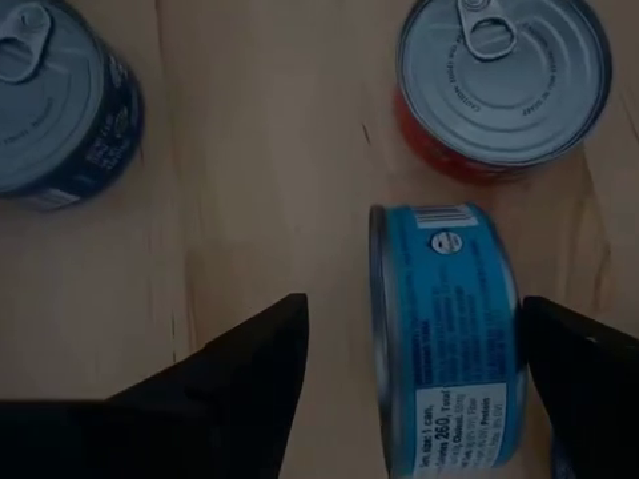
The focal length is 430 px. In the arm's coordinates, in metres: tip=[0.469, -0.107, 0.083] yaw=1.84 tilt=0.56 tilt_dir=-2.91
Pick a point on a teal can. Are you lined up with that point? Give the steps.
Teal can: at (449, 334)
Spot straight below the gripper: (422, 318)
Error right in the image ≈ 0.007 m
Error up in the image ≈ -0.004 m
Image right, in the arm's axes = (cos(yaw), sin(yaw)) = (cos(1.84), sin(1.84)) = (-0.266, 0.964)
Image up, in the arm's axes = (-sin(yaw), cos(yaw)) = (-0.964, -0.266)
Move = error right · image right + error up · image up = 0.007 · (-0.266, 0.964) + (-0.004) · (-0.964, -0.266) = (0.002, 0.008) m
New position = tip + move = (0.469, -0.107) + (0.002, 0.008) = (0.471, -0.099) m
Length of the move = √(0.002² + 0.008²) = 0.008 m
Lined up (within 0.02 m)? 0.008 < 0.02, so yes
